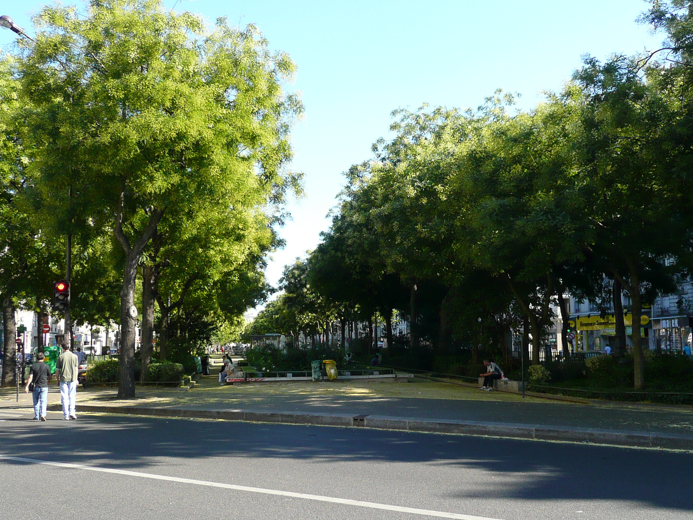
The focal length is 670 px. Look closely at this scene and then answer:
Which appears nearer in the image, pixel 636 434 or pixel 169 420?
pixel 636 434

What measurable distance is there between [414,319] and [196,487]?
29334 mm

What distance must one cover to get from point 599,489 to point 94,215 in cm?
1646

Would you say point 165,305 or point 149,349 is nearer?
point 149,349

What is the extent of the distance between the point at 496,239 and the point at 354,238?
14910 mm

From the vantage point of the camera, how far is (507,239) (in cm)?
1620

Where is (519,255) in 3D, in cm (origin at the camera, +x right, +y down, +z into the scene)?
(468, -13, 1782)

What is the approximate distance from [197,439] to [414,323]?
25.6m

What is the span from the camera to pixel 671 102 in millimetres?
12374

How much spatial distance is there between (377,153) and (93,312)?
17.1 meters

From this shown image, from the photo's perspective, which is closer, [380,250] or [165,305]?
[380,250]

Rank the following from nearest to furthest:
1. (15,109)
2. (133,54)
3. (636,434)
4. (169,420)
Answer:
(636,434), (169,420), (133,54), (15,109)

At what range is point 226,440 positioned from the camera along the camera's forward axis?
11.3m

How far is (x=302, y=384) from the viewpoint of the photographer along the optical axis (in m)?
24.9

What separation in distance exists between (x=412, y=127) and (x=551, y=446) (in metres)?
25.6

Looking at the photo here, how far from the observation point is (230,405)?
1662cm

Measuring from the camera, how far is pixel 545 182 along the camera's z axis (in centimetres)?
1677

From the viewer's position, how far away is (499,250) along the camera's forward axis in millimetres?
17016

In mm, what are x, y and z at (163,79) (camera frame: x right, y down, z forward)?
(-4766, -4708, 17776)

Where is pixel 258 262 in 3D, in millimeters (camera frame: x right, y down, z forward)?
(-4720, 139, 36371)

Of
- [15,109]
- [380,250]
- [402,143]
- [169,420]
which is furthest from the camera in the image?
[402,143]

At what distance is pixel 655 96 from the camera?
12535 millimetres

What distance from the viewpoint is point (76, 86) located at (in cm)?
1873
